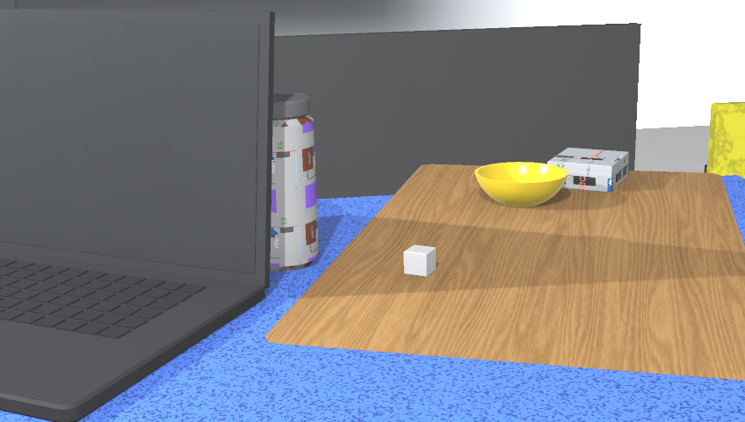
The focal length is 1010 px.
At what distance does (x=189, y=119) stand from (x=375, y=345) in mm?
242

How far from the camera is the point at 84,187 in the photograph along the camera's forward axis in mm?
845

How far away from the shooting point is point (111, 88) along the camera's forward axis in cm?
82.3

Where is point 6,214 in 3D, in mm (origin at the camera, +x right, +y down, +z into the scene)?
(-320, 3, 884)

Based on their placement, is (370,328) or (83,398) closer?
(83,398)

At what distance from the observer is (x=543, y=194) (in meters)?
1.017

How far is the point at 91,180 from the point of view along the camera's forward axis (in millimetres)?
842

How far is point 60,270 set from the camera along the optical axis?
831mm

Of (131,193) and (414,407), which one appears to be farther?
(131,193)

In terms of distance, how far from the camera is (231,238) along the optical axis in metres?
0.793

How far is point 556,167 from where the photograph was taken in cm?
106.8

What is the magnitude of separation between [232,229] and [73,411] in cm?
23.4

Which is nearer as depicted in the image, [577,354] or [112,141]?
[577,354]

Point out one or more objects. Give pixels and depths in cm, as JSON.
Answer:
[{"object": "bowl", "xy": [521, 190], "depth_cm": 100.8}, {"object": "box", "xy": [592, 168], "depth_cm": 108.6}]

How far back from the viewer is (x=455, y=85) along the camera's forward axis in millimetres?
1407

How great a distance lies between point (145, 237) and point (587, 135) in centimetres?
80.9

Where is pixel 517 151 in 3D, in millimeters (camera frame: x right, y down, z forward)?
(208, -85, 1444)

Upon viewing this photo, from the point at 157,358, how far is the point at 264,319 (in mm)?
107
